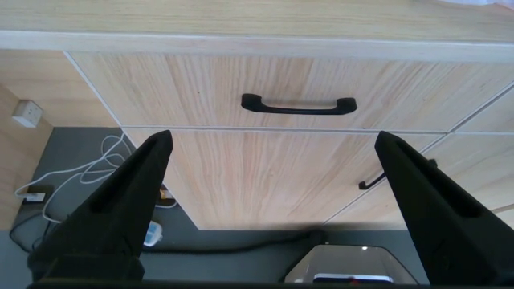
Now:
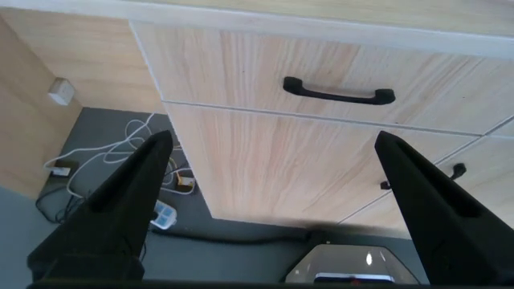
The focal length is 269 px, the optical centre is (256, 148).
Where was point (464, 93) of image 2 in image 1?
[424, 96]
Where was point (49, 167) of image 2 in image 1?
[21, 194]
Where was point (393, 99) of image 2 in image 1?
[356, 107]
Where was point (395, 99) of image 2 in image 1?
[357, 107]
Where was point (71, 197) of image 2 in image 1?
[48, 223]
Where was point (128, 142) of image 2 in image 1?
[105, 159]
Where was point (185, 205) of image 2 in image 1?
[169, 219]
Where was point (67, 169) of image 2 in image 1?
[42, 195]
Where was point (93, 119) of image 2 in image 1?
[66, 139]
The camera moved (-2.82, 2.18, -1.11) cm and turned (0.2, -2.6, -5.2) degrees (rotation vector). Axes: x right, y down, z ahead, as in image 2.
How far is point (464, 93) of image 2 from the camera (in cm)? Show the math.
Match in image 1: (424, 96)
Lens distortion: small
With the camera's turn undone = (424, 96) rotated by (-0.2, 2.6, 5.2) degrees = (446, 112)
Parallax in y = 112 - 93 = 19 px
Pixels from centre = 112 - 148 = -36 px
Depth = (focal length * move down - pixels from centre * move ahead) / parallax = (269 * 2.18 - (-36) * (-1.11)) / 19 = (586.42 - 39.96) / 19 = 546.46 / 19 = 28.8 cm
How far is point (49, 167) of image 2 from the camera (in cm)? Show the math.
Match in image 1: (21, 194)
Lens distortion: small
With the camera's turn undone = (21, 194) rotated by (-0.2, 2.6, 5.2) degrees = (39, 173)
Parallax in x = 39 - 49 = -10 px
Pixels from centre = 39 - 256 = -217 px
Depth = (focal length * move right - pixels from centre * move ahead) / parallax = (269 * (-2.82) - (-217) * (-1.11)) / (-10) = (-758.58 - 240.87) / (-10) = -999.45 / (-10) = 99.9 cm
